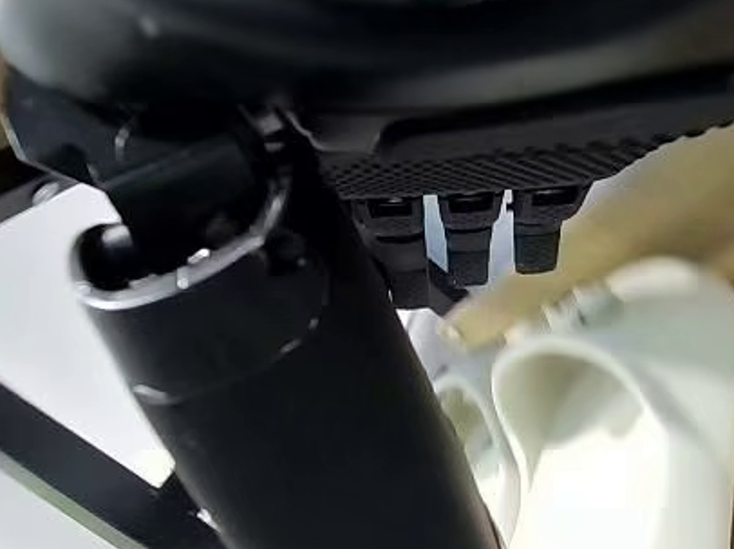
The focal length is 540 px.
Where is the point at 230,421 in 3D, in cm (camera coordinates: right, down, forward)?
(-1.4, 1.6, 5.8)

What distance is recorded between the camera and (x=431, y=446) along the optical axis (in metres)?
0.067

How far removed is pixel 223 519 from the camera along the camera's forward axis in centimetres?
6.4

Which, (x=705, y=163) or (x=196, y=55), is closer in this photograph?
(x=196, y=55)

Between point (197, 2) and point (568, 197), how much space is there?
0.287 ft

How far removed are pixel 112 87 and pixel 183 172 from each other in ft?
0.033

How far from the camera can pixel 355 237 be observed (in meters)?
0.062

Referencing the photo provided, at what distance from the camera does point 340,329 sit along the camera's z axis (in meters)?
0.058

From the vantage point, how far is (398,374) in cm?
6.4

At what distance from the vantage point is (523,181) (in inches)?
2.95

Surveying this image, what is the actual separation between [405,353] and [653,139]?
0.037 m

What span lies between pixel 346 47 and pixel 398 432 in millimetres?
41

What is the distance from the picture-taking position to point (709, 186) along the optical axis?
0.259 meters

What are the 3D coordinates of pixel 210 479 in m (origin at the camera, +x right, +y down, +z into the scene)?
(-0.017, 0.023, 0.061)

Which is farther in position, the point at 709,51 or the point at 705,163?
the point at 705,163

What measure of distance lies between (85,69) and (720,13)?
0.184 feet

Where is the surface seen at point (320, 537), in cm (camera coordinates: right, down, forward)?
(-0.6, 3.2, 6.4)

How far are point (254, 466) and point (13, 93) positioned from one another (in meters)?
0.045

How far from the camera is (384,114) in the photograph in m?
0.055

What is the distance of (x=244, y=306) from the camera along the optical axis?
5.4cm
